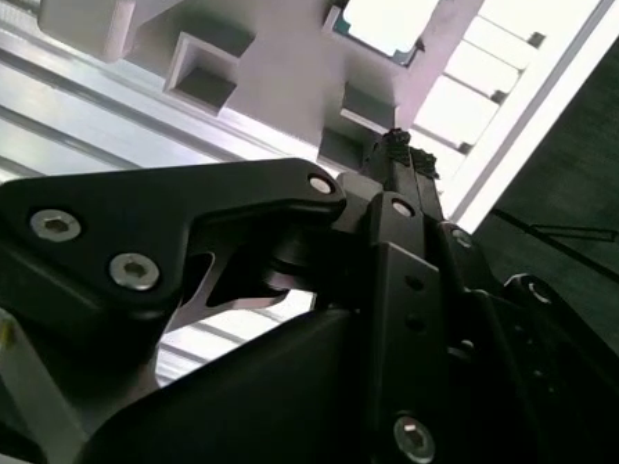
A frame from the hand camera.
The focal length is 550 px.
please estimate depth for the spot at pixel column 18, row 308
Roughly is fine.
8 cm
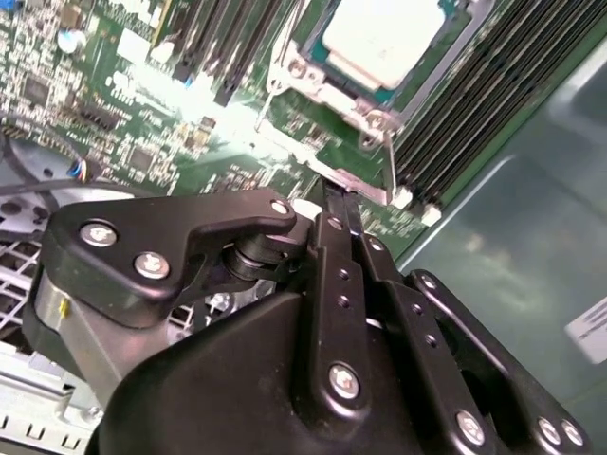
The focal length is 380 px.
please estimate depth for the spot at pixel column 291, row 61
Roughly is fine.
18 cm
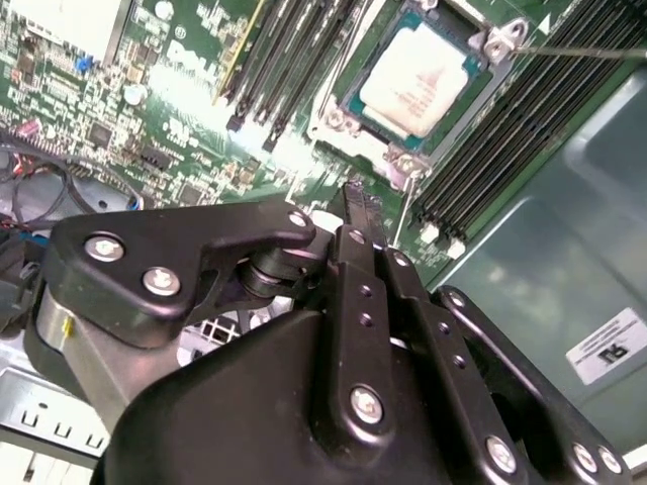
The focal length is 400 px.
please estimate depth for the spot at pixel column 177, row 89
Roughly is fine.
21 cm
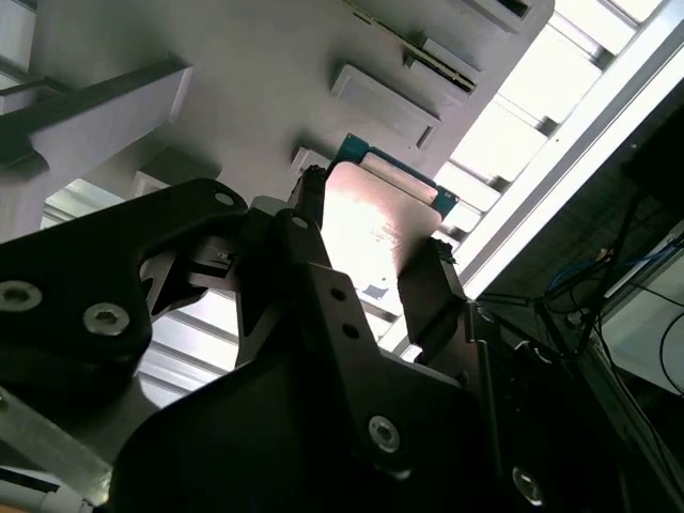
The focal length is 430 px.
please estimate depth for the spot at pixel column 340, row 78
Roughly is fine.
21 cm
